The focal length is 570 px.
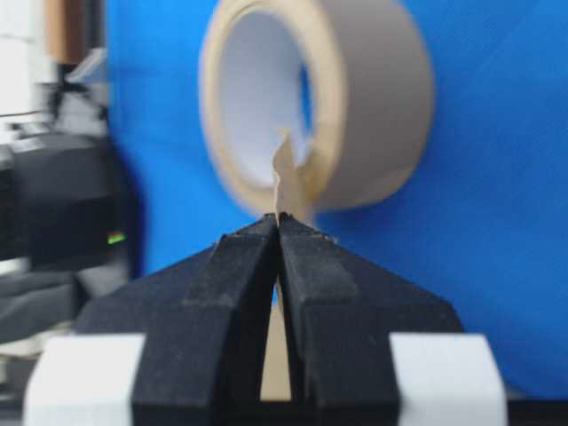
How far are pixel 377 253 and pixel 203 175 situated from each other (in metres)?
0.170

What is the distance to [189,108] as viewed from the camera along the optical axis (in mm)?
399

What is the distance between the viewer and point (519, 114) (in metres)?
0.199

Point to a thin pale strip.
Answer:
(282, 182)

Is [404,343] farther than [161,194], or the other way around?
[161,194]

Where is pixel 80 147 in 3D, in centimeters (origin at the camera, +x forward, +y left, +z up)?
(52.5, 18.1, 5.7)

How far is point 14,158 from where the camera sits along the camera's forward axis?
498 millimetres

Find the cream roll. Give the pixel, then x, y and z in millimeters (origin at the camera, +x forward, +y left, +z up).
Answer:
[355,106], at (201, -29, 36)

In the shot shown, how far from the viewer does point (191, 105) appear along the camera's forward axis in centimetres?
39.6

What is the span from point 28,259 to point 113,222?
0.262ft

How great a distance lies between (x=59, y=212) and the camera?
0.499 metres

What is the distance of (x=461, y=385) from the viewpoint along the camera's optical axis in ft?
0.204

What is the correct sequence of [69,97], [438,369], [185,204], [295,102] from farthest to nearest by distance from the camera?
[69,97] > [185,204] > [295,102] > [438,369]

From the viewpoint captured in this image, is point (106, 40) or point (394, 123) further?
point (106, 40)

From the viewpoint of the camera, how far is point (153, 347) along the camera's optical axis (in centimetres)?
6.7

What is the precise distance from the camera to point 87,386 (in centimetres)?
6.2

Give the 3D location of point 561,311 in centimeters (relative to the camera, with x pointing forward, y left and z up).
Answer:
(19.9, -10.2, -3.6)

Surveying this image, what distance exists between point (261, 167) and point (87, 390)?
0.206 meters

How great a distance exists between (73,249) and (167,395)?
49.0 cm
